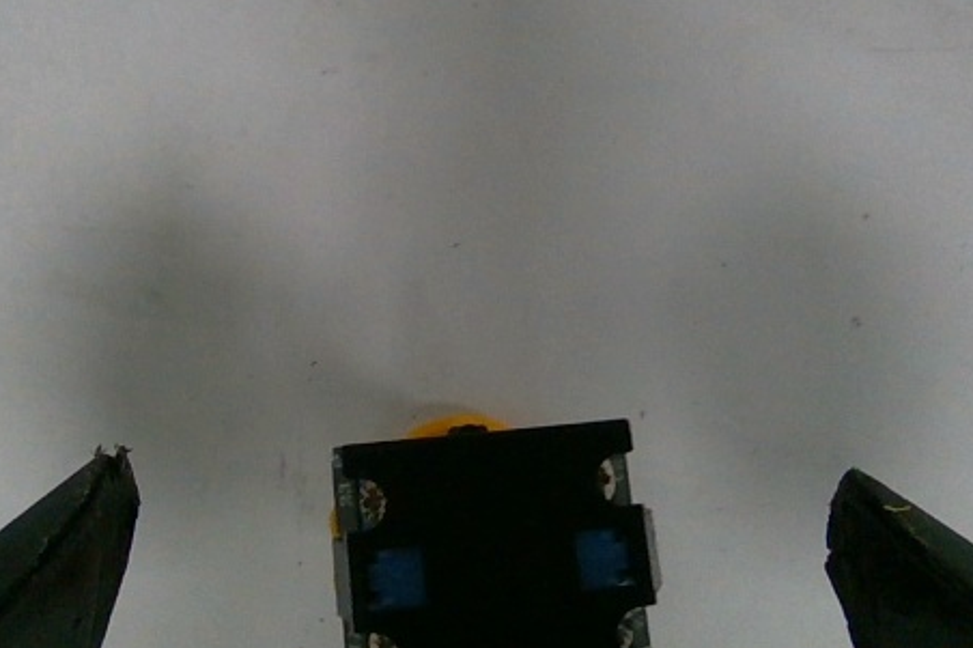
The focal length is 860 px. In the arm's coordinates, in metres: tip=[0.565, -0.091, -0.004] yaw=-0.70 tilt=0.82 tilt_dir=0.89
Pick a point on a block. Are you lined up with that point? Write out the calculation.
Block: at (498, 571)
Spot straight below the gripper: (468, 462)
Gap right in the picture ~ 0.002 m
Gap up in the picture ~ -0.012 m
Picture right, in the arm's axes = (cos(yaw), sin(yaw)) = (cos(-0.70), sin(-0.70)) = (0.765, -0.644)
Picture up, in the arm's axes = (-sin(yaw), cos(yaw)) = (0.644, 0.765)
Move = gap right * picture right + gap up * picture up = 0.002 * (0.765, -0.644) + (-0.012) * (0.644, 0.765) = (-0.006, -0.010) m
Target = tip + move = (0.565, -0.091) + (-0.006, -0.010) = (0.559, -0.101) m
Distance to move = sqrt((-0.006)**2 + (-0.010)**2) = 0.012 m
Lined up (within 0.02 m)? 0.012 < 0.02, so yes
